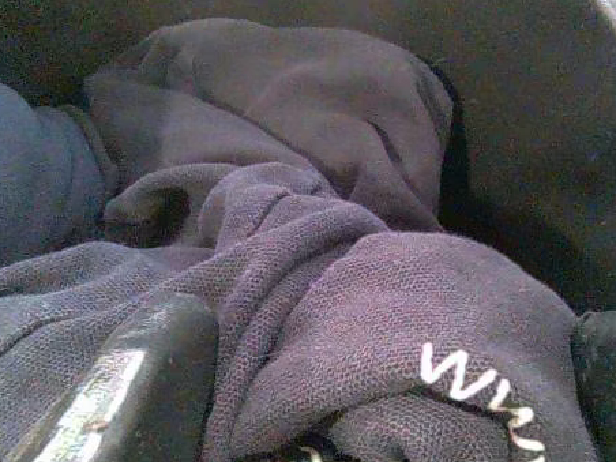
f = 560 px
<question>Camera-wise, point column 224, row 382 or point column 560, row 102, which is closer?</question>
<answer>Point column 224, row 382</answer>
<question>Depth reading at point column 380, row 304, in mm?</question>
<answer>88 millimetres</answer>
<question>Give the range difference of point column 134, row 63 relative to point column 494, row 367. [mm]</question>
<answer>150 millimetres</answer>
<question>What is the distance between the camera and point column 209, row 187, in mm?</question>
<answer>163 millimetres</answer>
